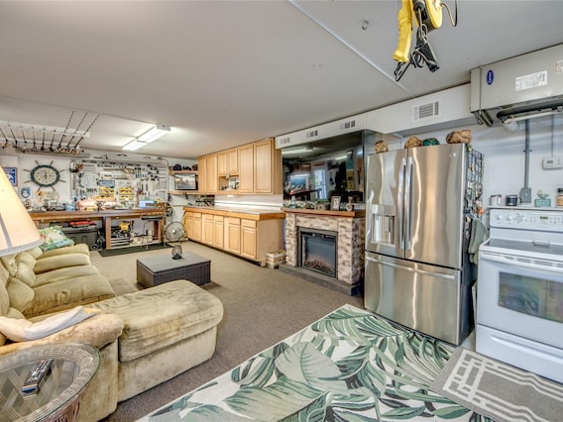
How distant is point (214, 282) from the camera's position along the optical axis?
153 inches

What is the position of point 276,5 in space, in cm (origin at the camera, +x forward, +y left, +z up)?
(156, 3, 125)

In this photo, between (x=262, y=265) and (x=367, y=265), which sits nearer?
(x=367, y=265)

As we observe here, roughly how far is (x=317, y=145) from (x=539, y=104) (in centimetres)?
250

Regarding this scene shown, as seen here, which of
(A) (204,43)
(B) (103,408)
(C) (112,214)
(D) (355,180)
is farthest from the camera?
(C) (112,214)

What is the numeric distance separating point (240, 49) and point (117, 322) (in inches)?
82.8

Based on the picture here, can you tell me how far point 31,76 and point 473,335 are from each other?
16.2ft

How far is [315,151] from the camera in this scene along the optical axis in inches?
160

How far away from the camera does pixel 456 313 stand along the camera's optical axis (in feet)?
7.34

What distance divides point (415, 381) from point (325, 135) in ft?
10.9

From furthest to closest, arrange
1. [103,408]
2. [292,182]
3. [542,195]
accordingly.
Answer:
[292,182] > [542,195] > [103,408]

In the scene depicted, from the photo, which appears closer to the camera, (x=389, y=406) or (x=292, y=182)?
(x=389, y=406)

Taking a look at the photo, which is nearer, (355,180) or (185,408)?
(185,408)

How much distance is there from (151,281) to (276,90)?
273cm

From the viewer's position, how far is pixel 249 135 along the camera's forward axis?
4895 mm

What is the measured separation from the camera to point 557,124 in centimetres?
229

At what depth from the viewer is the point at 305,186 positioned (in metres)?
4.30

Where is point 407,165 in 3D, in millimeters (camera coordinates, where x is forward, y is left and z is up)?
(2511, -1259, 450)

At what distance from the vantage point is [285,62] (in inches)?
87.9

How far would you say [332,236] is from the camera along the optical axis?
3783mm

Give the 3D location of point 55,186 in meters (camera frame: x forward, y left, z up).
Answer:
(6.13, 5.28, 0.57)

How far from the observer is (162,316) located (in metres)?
1.83

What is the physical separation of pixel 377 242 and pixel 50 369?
267cm
